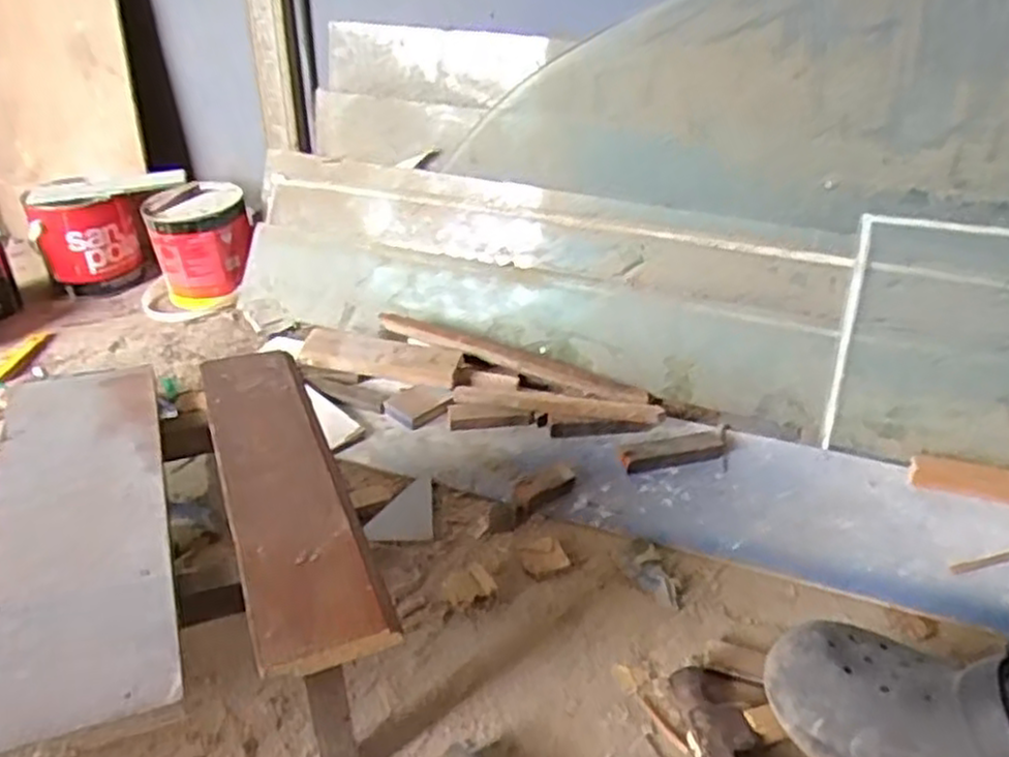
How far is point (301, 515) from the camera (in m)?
0.569
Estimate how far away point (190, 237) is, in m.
1.173
